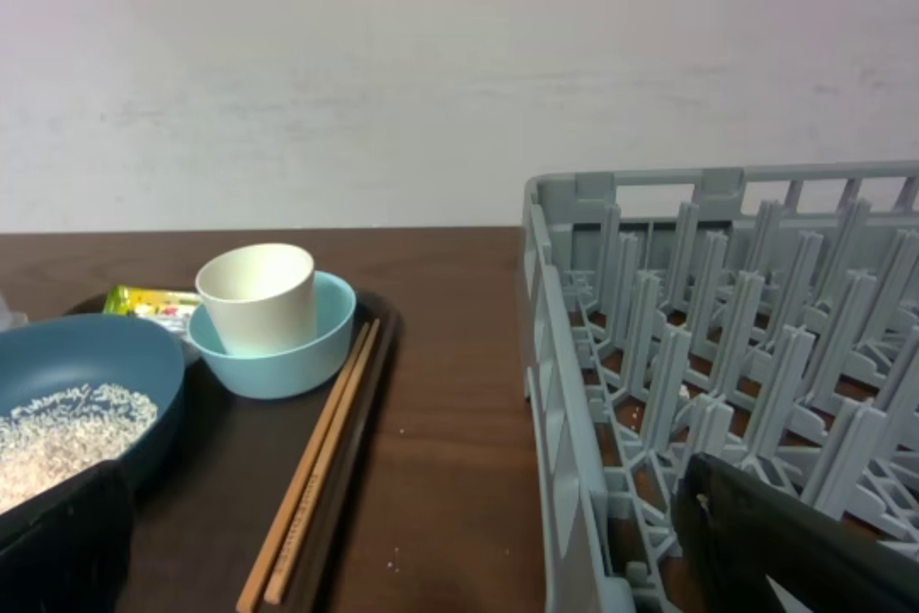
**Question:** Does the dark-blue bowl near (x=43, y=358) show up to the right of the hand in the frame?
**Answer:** nope

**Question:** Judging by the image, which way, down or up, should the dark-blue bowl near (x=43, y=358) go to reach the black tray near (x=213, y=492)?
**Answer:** down

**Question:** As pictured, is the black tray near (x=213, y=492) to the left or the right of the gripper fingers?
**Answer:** left

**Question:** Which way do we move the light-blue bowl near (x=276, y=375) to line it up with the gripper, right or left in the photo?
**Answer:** right

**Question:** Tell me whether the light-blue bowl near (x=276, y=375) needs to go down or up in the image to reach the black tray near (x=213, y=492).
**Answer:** down

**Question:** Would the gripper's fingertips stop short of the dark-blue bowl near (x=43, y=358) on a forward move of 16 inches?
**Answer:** nope

